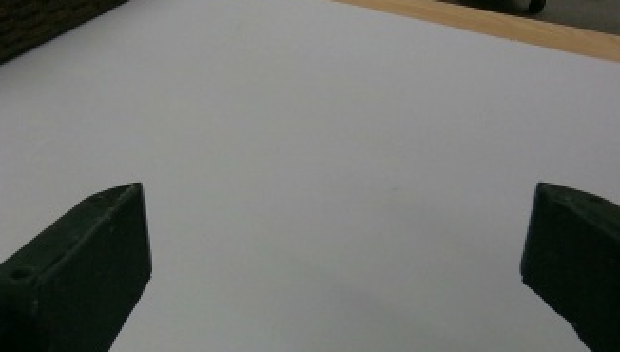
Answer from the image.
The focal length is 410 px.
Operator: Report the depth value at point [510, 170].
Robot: approximately 26.5 cm
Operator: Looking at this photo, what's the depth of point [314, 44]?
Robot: approximately 39.2 cm
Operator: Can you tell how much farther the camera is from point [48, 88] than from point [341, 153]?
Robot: approximately 7.9 cm
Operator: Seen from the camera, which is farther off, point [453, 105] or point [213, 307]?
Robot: point [453, 105]
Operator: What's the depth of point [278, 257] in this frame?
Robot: approximately 22.8 cm
